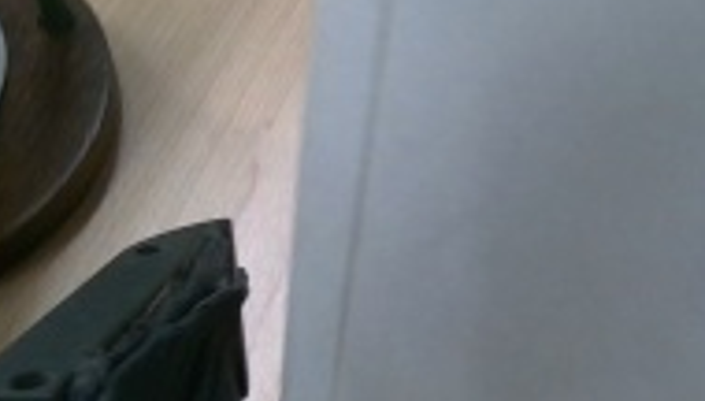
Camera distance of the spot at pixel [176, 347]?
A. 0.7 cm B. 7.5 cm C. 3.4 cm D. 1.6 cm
B
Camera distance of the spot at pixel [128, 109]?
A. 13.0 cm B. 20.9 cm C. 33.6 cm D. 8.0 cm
B
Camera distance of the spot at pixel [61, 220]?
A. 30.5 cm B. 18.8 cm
B
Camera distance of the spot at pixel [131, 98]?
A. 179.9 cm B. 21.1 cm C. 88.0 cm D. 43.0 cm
B
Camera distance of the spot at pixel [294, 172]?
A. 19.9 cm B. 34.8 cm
A
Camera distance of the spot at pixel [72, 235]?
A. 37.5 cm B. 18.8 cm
B
